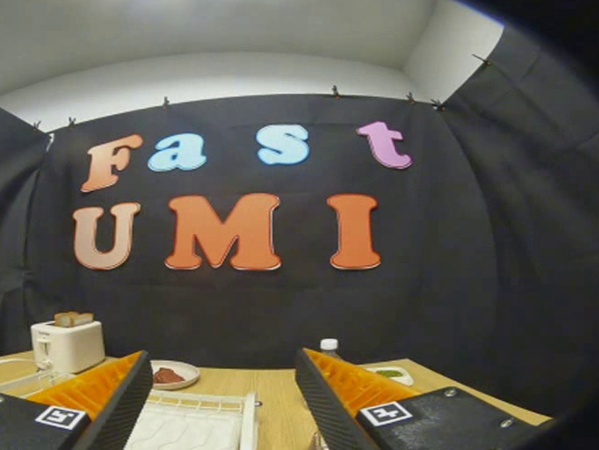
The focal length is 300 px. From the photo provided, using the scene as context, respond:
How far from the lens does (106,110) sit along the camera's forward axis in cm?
107.1

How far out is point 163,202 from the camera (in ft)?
2.839

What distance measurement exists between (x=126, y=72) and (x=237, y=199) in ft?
3.684

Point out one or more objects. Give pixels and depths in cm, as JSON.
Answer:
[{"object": "white dish rack", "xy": [193, 436], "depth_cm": 32.1}, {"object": "bottle cap", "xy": [329, 347], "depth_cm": 49.3}, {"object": "white toaster", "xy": [68, 343], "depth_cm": 44.7}, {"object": "wooden table", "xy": [279, 423], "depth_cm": 43.1}]

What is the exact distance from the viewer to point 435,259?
881 mm

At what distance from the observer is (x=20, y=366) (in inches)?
15.75

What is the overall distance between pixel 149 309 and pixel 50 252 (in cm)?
48.7

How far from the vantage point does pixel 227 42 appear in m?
1.327

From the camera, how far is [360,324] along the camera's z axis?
80.4cm

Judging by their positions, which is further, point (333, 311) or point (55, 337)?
point (333, 311)

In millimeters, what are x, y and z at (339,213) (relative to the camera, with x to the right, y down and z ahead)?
(122, -40, 893)

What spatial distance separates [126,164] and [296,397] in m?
0.992

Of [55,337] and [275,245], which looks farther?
[275,245]

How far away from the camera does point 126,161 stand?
907 mm

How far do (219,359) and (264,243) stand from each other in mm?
405

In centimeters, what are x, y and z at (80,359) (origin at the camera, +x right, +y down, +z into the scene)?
(-48.8, 35.9, 47.8)

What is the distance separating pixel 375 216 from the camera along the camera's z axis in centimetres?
90.2

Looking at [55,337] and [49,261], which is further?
[49,261]
